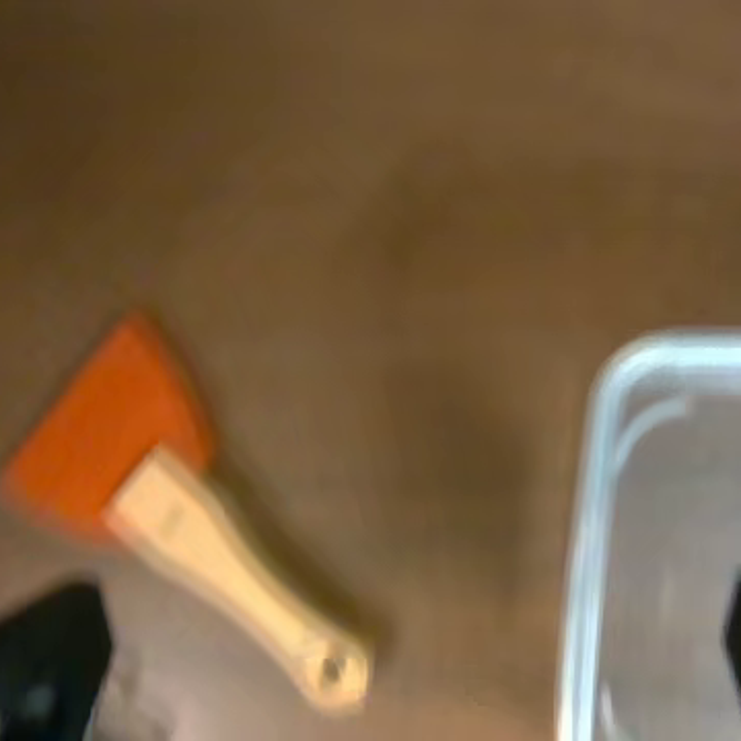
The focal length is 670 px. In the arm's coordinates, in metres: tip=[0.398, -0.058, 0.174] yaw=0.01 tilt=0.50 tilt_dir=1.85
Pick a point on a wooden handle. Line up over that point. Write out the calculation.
Wooden handle: at (167, 517)
Where the gripper would land: (484, 467)
Gap right in the picture ≈ -0.130 m
Gap up in the picture ≈ -0.023 m
Picture right, in the arm's axes = (cos(yaw), sin(yaw)) = (cos(0.01), sin(0.01)) = (1.000, 0.010)
Picture up, in the arm's axes = (-sin(yaw), cos(yaw)) = (-0.010, 1.000)
Move = gap right × picture right + gap up × picture up = -0.130 × (1.000, 0.010) + (-0.023) × (-0.010, 1.000) = (-0.130, -0.024) m
New position = tip + move = (0.398, -0.058) + (-0.130, -0.024) = (0.268, -0.082) m
Length of the move = √((-0.130)² + (-0.024)²) = 0.132 m
Lined up before the move (within 0.02 m)? 0.132 ≥ 0.02, so no
